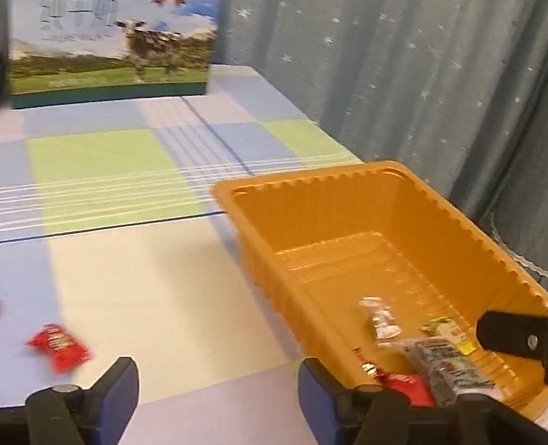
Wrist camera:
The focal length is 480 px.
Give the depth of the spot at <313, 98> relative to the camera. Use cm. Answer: The camera is 100.2 centimetres from the spot at <313, 98>.
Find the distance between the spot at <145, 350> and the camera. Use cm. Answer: Around 30.4 centimetres.
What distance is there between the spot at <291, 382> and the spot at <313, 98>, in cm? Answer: My estimate is 79.0 centimetres.
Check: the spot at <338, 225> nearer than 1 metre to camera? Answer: Yep.
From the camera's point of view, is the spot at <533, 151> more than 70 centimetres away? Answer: Yep.
